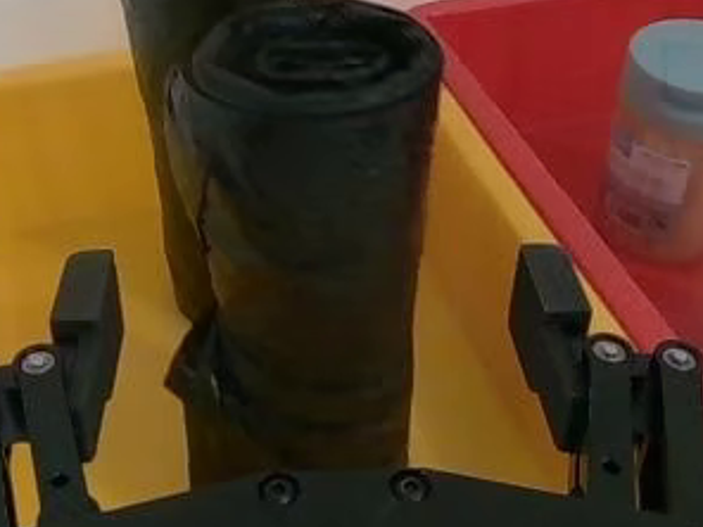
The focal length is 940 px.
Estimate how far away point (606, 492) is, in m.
0.136
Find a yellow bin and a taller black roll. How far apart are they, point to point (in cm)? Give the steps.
Yellow bin: pixel (46, 164), depth ≈ 40.1 cm
Taller black roll: pixel (302, 108), depth ≈ 17.5 cm
Difference across the image ≈ 11.0 cm
Depth difference = 40.1 − 17.5 = 22.6 cm
Total distance = √(difference across the image² + depth difference²) = √(11.0² + 22.6²) = 25.1 cm
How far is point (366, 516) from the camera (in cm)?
11.7
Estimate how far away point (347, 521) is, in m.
0.116
